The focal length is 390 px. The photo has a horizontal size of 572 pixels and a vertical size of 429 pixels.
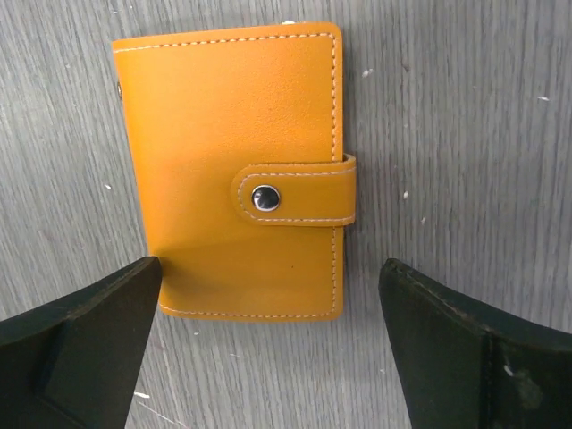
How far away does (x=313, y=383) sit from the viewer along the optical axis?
175 millimetres

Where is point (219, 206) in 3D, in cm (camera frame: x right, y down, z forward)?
(-2.3, -0.3, 13.3)

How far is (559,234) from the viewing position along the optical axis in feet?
0.45

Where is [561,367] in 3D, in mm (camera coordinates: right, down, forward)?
(39, 22, 56)

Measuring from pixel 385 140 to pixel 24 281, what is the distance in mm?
180

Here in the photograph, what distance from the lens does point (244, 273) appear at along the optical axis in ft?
0.46

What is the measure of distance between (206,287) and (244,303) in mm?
16

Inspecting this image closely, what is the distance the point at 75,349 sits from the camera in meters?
0.09

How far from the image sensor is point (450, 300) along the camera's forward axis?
0.322ft

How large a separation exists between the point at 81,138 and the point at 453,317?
148 millimetres

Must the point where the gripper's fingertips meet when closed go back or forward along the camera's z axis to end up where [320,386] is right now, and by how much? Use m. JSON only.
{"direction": "forward", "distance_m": 0.025}

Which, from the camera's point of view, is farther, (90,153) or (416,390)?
(90,153)

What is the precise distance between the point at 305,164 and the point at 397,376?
0.342ft

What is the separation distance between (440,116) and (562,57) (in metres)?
0.04

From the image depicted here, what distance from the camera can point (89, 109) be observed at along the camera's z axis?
15.0 centimetres

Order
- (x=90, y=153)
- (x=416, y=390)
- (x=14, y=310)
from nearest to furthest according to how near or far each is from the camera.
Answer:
(x=416, y=390), (x=90, y=153), (x=14, y=310)

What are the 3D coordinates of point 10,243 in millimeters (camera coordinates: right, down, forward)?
(-131, 14, 178)

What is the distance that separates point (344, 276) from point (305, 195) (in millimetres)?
45

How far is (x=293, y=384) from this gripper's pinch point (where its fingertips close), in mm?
66

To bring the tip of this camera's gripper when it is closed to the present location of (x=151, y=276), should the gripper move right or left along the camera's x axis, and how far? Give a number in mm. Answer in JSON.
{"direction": "left", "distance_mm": 41}

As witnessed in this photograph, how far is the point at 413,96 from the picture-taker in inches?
5.10

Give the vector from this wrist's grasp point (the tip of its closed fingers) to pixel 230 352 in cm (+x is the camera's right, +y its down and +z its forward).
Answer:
(-1.8, 4.4, 2.8)

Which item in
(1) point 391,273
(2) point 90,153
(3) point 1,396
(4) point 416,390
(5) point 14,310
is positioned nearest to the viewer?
(3) point 1,396

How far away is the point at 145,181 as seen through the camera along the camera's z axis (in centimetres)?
13.5

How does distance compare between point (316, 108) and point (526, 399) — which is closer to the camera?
point (526, 399)

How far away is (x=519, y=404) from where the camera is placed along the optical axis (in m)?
0.07

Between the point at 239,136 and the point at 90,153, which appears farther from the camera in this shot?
the point at 90,153
